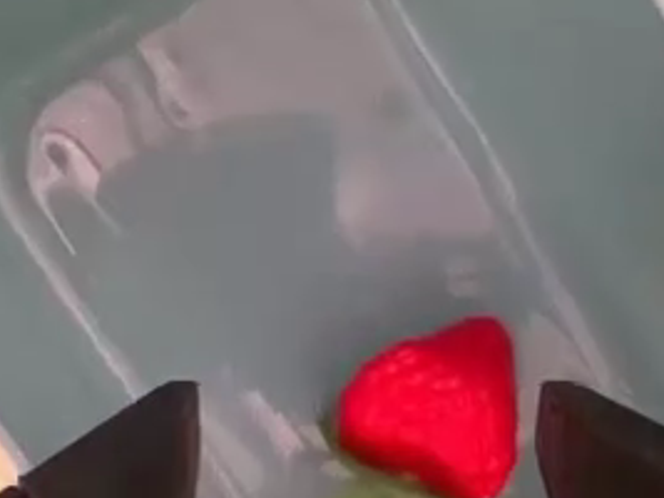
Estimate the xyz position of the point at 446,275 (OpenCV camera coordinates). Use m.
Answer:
(0.022, 0.005, 0.156)

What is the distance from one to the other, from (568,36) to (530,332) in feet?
0.186

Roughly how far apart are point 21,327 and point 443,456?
0.268 feet

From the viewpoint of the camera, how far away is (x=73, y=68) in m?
0.147

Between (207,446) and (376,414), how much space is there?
3.6 centimetres

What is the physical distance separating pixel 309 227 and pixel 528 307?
4.5 centimetres

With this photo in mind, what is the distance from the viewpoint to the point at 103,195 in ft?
0.490

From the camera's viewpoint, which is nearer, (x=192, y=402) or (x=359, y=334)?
(x=192, y=402)

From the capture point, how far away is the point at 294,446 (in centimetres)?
15.6

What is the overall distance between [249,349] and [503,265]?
0.052 meters

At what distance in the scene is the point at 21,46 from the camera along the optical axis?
0.479ft

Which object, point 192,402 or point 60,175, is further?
point 60,175

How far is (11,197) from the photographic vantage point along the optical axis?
5.83 inches

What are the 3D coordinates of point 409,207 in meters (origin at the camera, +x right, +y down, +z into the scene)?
(0.014, -0.008, 0.154)

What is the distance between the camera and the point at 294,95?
15.1 cm

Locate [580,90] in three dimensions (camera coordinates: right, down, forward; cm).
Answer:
(4.7, -3.0, 15.5)

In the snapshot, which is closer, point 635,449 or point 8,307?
point 635,449

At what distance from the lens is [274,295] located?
0.153 metres

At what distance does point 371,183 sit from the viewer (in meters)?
0.153

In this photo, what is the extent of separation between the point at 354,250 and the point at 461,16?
1.88 inches

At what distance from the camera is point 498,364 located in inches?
5.69
